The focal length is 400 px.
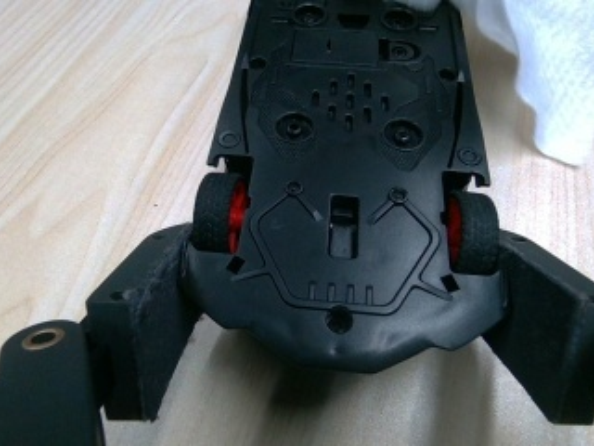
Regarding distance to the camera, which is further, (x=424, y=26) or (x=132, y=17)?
(x=132, y=17)

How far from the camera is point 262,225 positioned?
79 mm

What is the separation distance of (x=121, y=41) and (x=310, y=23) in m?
0.117

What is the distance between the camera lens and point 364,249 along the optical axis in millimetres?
76

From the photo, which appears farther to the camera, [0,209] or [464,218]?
[0,209]

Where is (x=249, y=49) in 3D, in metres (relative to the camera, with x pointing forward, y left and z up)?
(0.103, 0.012, 0.044)

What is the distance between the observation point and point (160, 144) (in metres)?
0.150

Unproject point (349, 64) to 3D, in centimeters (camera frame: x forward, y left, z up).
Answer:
(9.9, -1.3, 3.9)

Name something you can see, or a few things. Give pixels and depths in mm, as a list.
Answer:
- black toy car (349,186): 83 mm

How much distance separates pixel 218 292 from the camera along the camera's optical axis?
0.074 metres

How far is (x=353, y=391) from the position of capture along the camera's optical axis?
4.02 inches

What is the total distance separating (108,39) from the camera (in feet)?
0.606

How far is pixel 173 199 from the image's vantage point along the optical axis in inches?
5.39

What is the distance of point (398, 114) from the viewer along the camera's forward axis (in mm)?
91

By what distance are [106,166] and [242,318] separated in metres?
0.104

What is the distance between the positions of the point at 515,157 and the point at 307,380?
98 mm

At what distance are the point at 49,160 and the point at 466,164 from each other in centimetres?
14.5

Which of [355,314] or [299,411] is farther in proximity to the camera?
[299,411]
